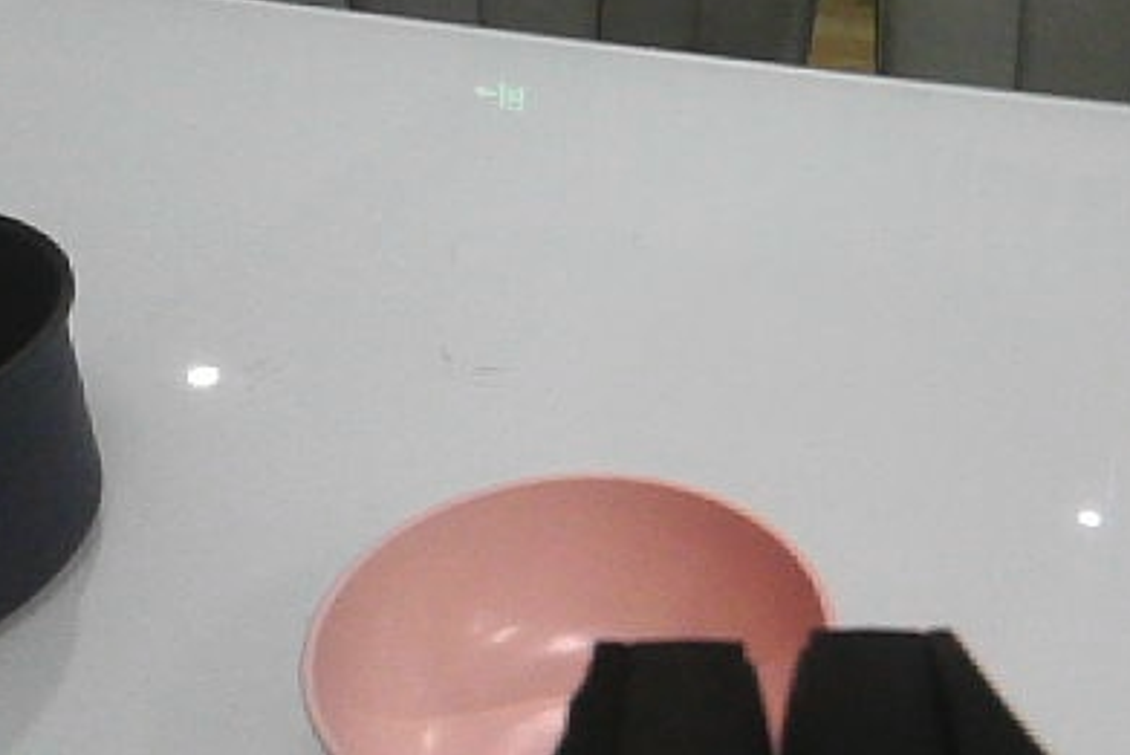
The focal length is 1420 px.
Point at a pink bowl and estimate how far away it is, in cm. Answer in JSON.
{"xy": [446, 655], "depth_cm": 40.4}
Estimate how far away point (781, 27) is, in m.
1.212
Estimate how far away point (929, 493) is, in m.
0.515
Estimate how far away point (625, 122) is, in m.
0.795
